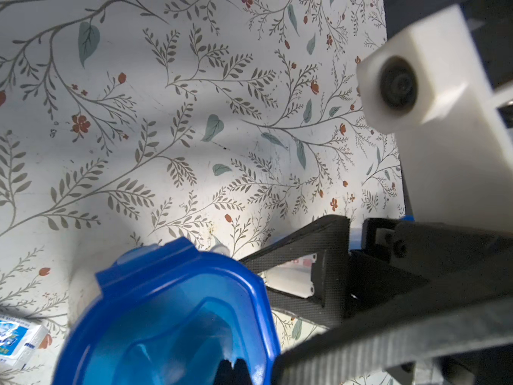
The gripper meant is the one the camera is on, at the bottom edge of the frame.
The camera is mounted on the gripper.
With respect to the gripper tips, the lateral displacement of the toothpaste tube at column 1, row 337 is 14.9 cm left.
For the fingertips to be even with the toothpaste tube at column 1, row 337, the arm must advance 5.6 cm.
